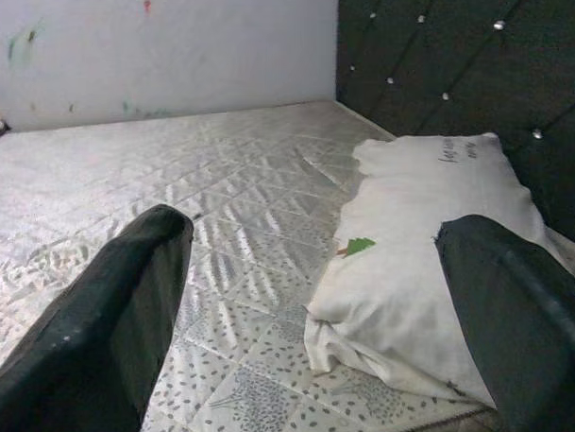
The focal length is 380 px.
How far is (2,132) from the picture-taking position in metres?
1.34

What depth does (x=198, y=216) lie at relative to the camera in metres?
0.85

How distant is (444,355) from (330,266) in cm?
17.7

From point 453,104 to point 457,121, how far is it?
0.149 feet

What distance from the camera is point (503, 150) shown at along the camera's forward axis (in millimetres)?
850

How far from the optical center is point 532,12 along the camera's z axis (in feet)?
2.42

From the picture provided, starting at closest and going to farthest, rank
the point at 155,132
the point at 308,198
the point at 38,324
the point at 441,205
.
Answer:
the point at 38,324 < the point at 441,205 < the point at 308,198 < the point at 155,132

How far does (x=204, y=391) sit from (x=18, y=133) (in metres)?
1.32

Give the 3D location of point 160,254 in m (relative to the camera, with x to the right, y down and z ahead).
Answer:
(-0.026, 0.008, 0.079)

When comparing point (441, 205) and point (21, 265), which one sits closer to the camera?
point (441, 205)

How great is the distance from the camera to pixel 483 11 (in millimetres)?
842

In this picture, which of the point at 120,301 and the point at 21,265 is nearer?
the point at 120,301

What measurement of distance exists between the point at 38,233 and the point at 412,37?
1073 mm

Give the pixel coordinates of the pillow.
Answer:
(429, 260)

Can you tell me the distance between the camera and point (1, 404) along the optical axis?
4.9 centimetres

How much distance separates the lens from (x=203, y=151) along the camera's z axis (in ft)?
3.86

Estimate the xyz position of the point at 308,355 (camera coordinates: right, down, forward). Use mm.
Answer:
(28, 191, 527)

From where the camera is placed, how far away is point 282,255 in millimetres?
723
